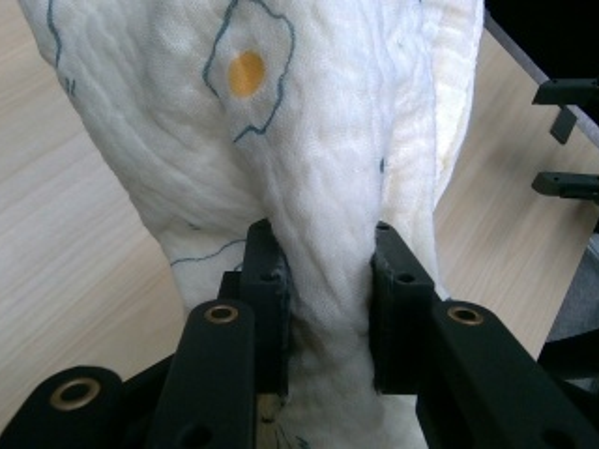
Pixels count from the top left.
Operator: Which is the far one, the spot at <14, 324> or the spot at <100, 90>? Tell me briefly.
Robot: The spot at <14, 324>, I'd say.
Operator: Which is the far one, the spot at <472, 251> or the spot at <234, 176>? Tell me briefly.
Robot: The spot at <472, 251>, I'd say.
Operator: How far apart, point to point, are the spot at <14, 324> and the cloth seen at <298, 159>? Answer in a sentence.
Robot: I'd say 22 cm.
